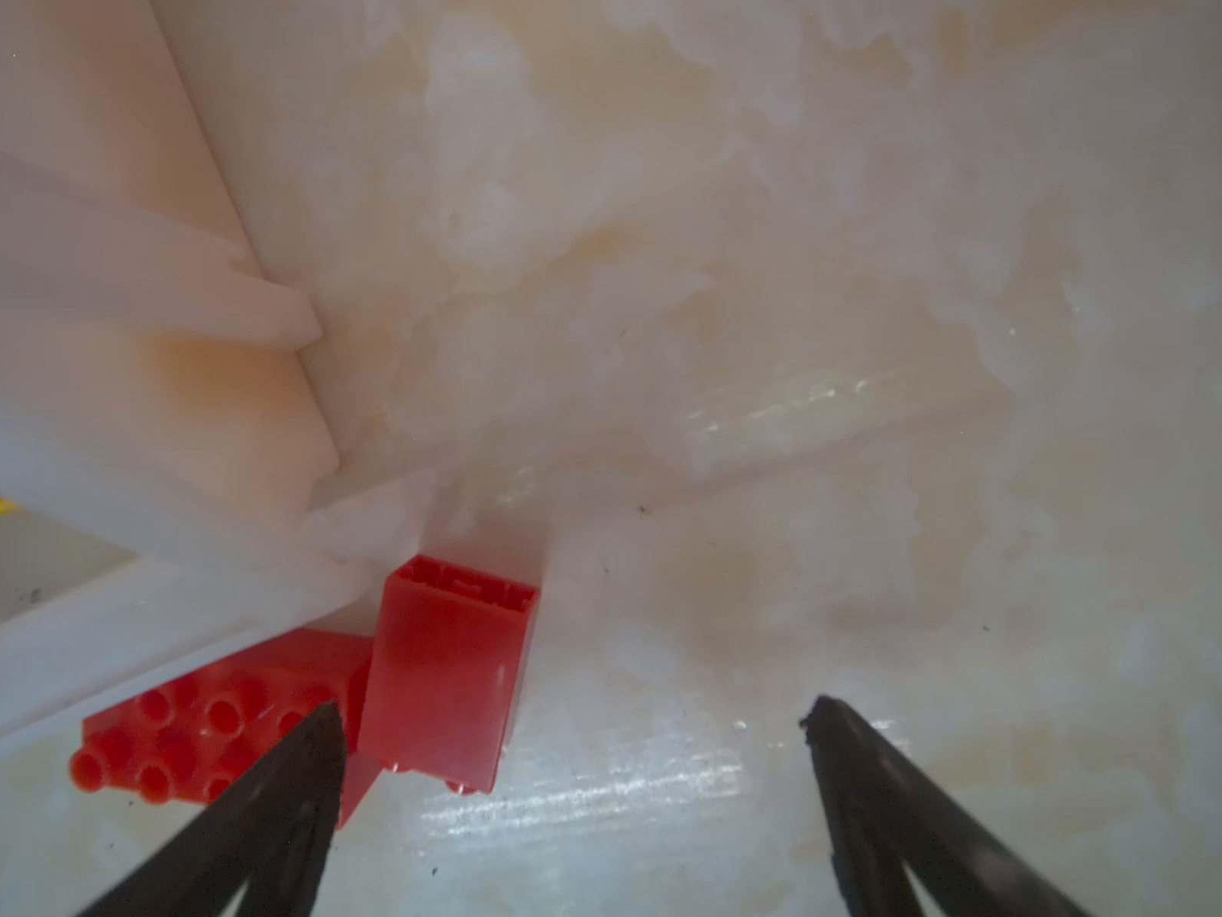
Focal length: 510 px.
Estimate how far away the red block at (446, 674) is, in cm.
10.8
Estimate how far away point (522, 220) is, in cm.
11.3
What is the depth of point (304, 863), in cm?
8.5
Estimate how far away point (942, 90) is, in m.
0.103
